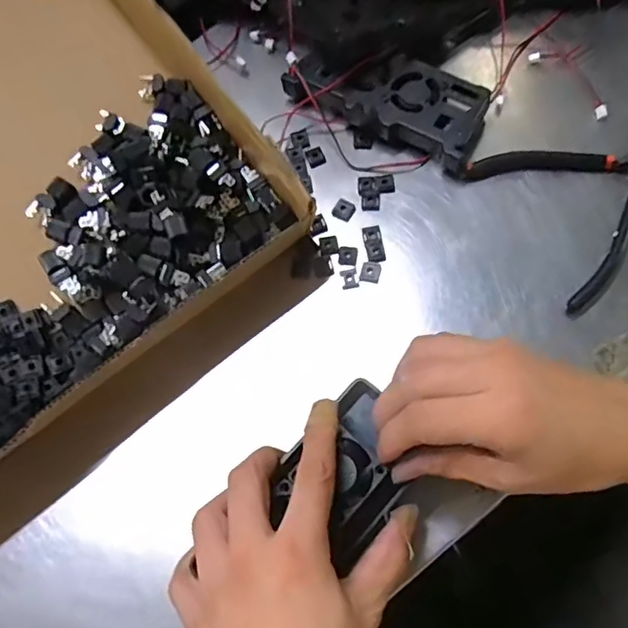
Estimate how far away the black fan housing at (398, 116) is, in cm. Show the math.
Opposite edges: (282, 74), (479, 140)
Actual size ≈ 15.3 cm
Size in pixels = √((479 - 282)² + (140 - 74)²) = 208 px
Focal length ≈ 540 px
Distance from the camera = focal length · actual size / size in pixels = 540 · 15.3 / 208 = 39.7 cm
